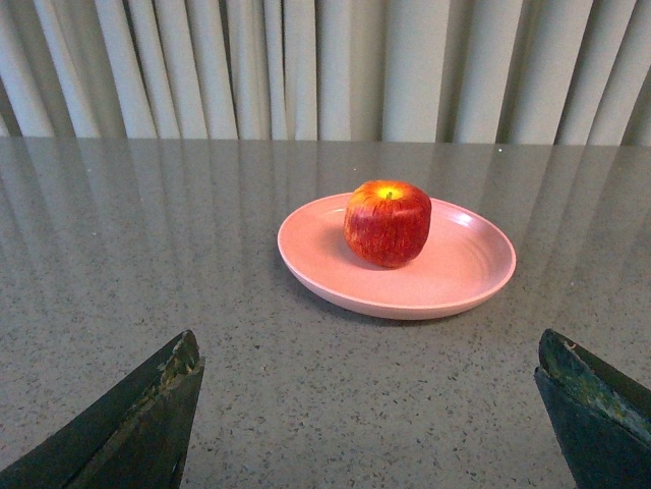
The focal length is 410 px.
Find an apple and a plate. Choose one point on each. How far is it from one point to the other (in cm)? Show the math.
Apple: pixel (387, 223), depth ≈ 30.7 cm
Plate: pixel (463, 267), depth ≈ 34.5 cm
Gap in the image plane ≈ 7.9 cm
Depth gap = 34.5 - 30.7 = 3.8 cm
Total distance = √(gap in the image plane² + depth gap²) = √(7.9² + 3.8²) = 8.8 cm
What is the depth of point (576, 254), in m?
0.387
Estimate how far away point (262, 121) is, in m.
0.709
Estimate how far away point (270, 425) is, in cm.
21.5
